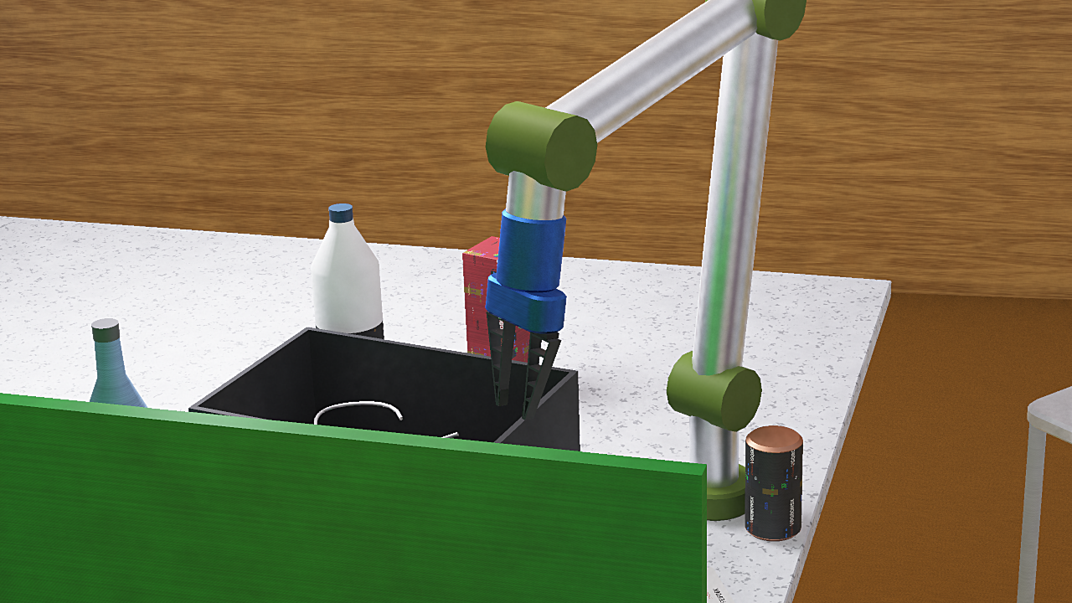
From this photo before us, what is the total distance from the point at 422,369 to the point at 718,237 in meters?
0.425

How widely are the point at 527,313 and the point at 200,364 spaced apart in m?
0.951

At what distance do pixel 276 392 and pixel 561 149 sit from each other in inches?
25.68

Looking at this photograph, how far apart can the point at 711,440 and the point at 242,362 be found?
2.672 ft

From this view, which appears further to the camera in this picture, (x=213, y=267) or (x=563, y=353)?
(x=213, y=267)

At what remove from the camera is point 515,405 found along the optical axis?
2.324 m

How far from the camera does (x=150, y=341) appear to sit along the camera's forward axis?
284.4cm

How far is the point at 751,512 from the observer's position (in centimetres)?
221.9

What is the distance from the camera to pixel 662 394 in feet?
8.553

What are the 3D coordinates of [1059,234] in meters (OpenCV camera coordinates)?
(1.286, -0.163, 4.680)

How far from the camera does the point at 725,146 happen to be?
2158 mm

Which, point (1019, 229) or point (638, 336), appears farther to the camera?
point (1019, 229)

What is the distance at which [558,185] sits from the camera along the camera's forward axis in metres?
1.898

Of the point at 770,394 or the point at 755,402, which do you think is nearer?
the point at 755,402

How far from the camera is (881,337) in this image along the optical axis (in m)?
4.561

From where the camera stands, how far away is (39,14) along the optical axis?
4979 millimetres

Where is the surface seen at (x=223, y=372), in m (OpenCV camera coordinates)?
(-0.448, 0.101, 2.728)

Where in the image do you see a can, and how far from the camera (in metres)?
(773, 482), 2.188 metres
